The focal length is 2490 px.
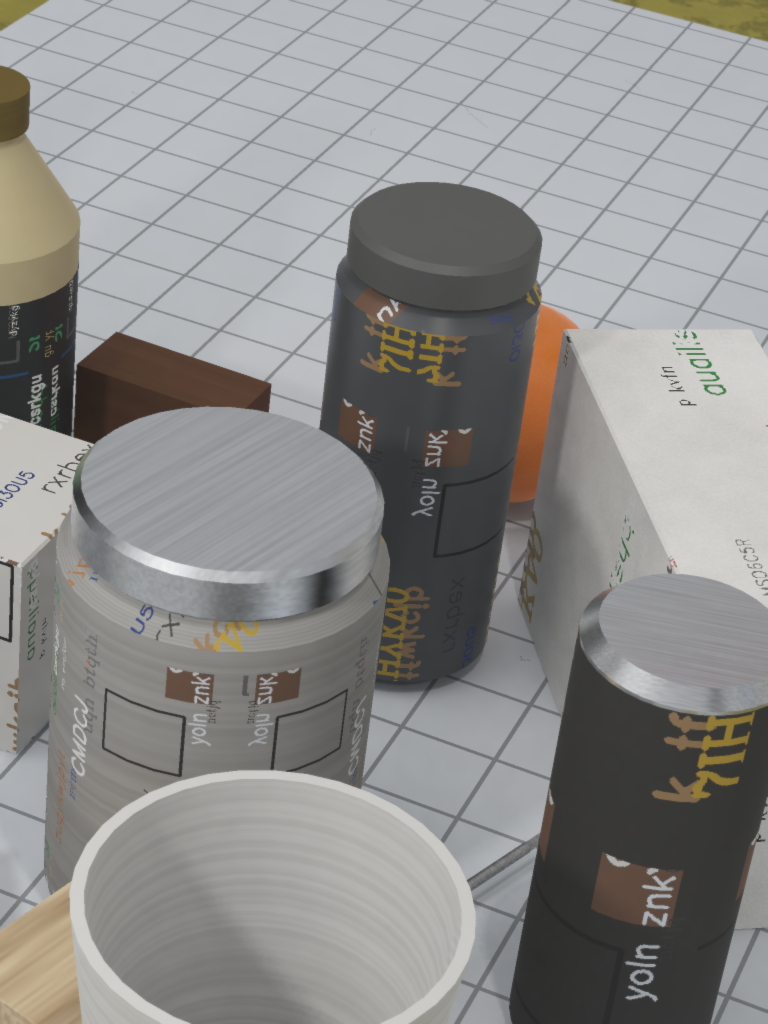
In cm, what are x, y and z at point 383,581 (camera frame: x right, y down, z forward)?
(0.0, 1.8, 63.0)

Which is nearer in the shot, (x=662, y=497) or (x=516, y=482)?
(x=662, y=497)

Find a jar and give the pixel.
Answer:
(435, 402)

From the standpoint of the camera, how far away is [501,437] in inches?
28.93

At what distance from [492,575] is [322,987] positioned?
212 millimetres

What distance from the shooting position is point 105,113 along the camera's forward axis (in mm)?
1098

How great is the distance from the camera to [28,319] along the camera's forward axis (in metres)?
0.780

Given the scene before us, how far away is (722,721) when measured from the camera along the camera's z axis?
57.4 centimetres

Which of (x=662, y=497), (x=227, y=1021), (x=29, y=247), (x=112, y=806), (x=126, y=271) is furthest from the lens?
(x=126, y=271)

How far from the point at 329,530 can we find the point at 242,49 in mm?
604

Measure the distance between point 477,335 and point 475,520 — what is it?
0.218 ft

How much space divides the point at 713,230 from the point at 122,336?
12.34 inches

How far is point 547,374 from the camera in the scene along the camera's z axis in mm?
833

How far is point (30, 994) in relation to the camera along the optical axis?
605 mm

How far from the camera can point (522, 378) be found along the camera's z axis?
73.1 centimetres

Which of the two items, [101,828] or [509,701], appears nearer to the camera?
[101,828]

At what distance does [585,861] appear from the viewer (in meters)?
0.607

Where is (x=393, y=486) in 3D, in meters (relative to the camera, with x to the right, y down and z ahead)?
(0.003, -0.007, 0.734)
